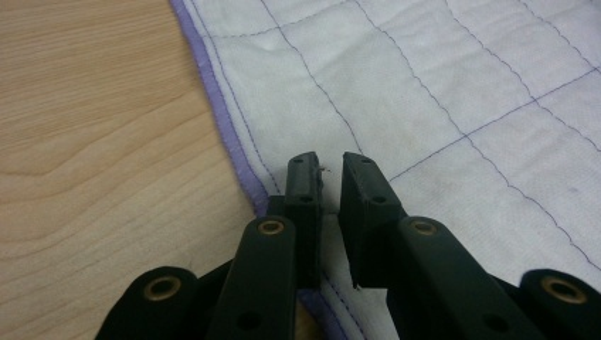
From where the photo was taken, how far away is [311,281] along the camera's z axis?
7.8 cm

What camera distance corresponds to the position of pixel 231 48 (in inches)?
5.80

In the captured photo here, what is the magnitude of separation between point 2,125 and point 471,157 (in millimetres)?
188

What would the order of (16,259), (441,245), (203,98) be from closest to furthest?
(441,245) → (16,259) → (203,98)

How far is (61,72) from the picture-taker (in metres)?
0.135

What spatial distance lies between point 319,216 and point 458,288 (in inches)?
1.47

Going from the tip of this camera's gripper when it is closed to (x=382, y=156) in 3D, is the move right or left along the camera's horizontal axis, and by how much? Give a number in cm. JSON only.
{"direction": "right", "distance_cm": 2.3}

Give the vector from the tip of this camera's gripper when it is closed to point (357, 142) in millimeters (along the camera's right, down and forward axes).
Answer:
(14, -19, 12)

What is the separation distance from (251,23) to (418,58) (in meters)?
0.086

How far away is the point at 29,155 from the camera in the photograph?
115mm

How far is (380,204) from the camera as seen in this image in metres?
0.072

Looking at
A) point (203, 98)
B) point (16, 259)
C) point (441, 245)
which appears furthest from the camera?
point (203, 98)

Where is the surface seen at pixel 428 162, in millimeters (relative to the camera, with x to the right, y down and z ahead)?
(51, -3, 122)

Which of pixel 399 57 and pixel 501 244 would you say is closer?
pixel 501 244

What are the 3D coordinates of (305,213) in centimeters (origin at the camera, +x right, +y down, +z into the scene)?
(0.1, 1.0, 7.5)

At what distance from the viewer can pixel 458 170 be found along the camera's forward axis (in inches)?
4.77

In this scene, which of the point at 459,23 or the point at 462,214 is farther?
the point at 459,23

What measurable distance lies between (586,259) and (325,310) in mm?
95

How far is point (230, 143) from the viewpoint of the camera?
12.2 cm

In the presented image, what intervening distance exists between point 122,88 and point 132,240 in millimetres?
69

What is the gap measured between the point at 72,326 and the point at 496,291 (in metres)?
0.110

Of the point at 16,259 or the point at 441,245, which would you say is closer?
the point at 441,245

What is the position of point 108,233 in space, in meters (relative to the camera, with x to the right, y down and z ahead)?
(-0.065, 0.021, 0.103)

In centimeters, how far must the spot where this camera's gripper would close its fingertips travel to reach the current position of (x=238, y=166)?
3.5

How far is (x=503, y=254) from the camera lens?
0.338ft

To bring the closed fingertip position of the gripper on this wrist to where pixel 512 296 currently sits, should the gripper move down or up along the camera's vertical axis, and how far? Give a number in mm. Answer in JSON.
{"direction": "down", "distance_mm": 16}

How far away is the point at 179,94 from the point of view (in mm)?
132
